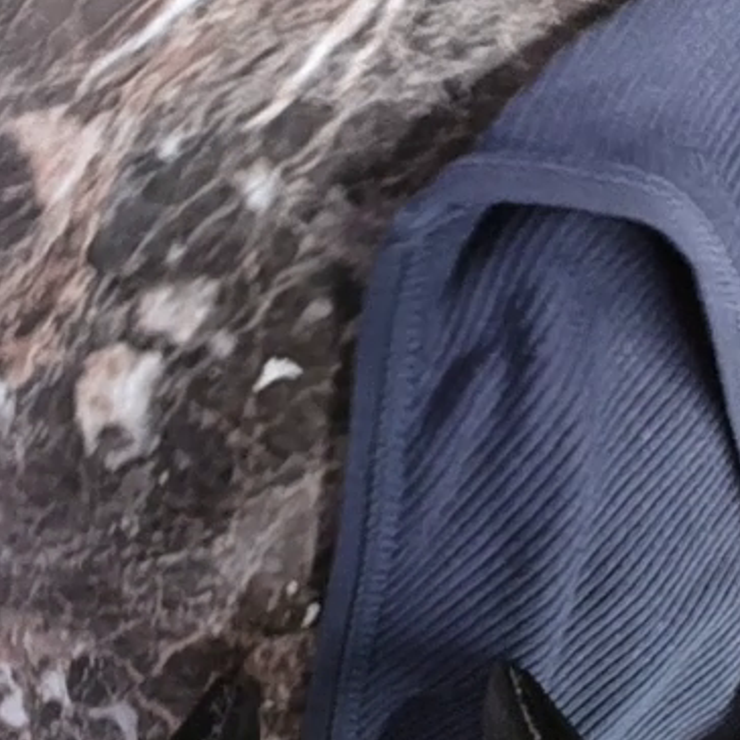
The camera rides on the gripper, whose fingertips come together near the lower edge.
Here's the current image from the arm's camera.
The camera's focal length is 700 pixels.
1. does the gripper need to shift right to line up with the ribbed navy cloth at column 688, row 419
Yes
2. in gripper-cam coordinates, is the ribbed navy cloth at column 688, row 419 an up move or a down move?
Up
